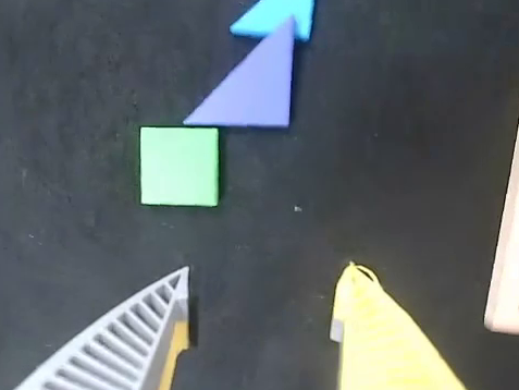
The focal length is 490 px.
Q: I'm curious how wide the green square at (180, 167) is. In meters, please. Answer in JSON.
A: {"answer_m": 0.036}
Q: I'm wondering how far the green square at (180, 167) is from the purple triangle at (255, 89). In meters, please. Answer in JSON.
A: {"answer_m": 0.048}
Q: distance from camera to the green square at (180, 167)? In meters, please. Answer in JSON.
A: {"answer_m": 0.223}
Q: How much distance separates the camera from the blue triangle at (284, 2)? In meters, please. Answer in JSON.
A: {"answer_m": 0.215}
